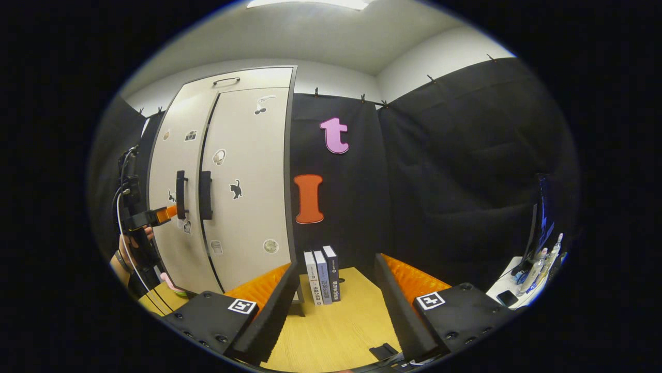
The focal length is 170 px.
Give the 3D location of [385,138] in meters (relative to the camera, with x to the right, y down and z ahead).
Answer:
(0.384, -0.429, 1.086)

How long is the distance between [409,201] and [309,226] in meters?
0.641

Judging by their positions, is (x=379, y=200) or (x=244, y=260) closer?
(x=244, y=260)

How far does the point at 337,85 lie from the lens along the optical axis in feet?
5.117

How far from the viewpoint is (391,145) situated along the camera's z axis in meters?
1.044

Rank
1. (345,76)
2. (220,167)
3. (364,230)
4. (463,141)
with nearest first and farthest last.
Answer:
(220,167) → (463,141) → (364,230) → (345,76)

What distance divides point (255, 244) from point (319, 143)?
0.766 meters

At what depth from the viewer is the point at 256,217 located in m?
0.402

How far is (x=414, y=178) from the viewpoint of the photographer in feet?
2.987

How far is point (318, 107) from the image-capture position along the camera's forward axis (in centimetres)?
99.4

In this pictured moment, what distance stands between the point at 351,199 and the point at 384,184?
0.851 feet

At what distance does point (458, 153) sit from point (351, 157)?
2.111ft

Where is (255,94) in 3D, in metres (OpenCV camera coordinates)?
(-0.254, -0.363, 0.413)

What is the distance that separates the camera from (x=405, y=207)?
97.0 cm

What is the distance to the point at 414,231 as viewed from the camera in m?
0.909

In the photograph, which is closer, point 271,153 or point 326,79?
point 271,153

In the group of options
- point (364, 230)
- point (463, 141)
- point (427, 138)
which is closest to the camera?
point (463, 141)

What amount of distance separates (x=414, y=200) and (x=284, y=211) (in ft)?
2.624

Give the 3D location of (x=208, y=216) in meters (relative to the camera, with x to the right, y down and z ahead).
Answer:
(-0.324, 0.077, 0.339)

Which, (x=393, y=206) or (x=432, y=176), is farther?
(x=393, y=206)

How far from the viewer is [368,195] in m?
1.028

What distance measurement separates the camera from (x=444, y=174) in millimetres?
739

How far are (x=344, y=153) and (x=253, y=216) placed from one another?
0.759 meters
